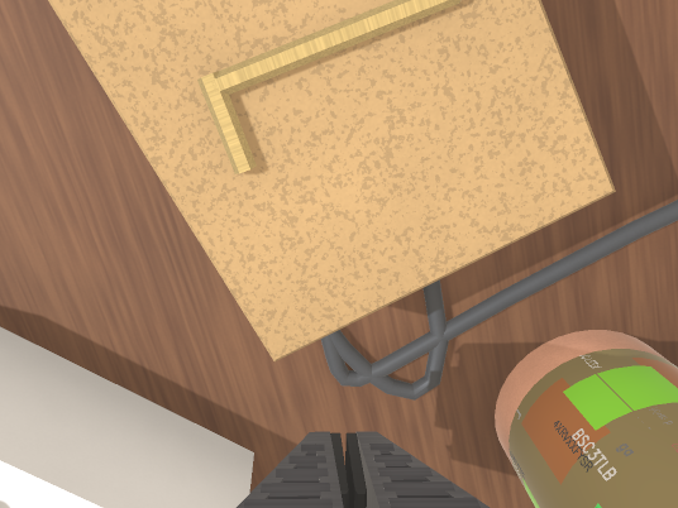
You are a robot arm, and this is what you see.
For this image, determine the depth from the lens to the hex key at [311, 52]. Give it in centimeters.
11.5 cm.
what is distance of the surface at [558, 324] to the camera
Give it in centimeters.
Looks like 20.7 cm.
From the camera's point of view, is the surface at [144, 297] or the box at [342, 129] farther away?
The surface at [144, 297] is the farther one.
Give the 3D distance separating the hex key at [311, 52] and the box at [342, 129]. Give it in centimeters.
Best guess: 1.7 cm.
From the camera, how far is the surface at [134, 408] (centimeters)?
Close to 19.7 cm.
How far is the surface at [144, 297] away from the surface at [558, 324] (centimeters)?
Around 14.1 cm, point to point.
